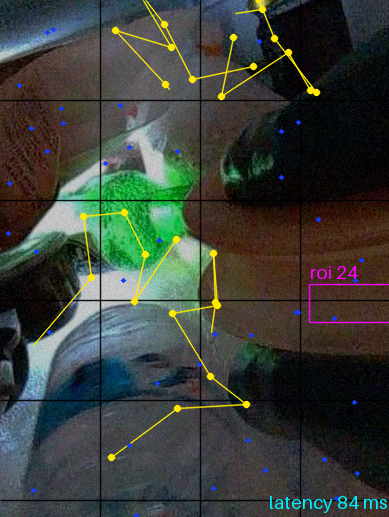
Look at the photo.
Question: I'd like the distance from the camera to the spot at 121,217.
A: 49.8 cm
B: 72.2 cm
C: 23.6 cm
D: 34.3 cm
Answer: D

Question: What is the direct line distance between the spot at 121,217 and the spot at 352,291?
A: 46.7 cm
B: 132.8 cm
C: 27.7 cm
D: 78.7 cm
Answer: C

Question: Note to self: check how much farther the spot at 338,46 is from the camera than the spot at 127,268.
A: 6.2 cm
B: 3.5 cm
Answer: A

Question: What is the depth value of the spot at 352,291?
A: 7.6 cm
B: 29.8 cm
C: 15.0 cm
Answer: A

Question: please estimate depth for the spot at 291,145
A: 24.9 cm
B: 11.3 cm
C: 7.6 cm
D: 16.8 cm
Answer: C

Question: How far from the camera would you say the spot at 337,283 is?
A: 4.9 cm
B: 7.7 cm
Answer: B

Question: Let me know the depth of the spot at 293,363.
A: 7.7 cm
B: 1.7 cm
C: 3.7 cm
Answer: A

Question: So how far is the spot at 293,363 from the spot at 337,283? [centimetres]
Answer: 1.3 cm

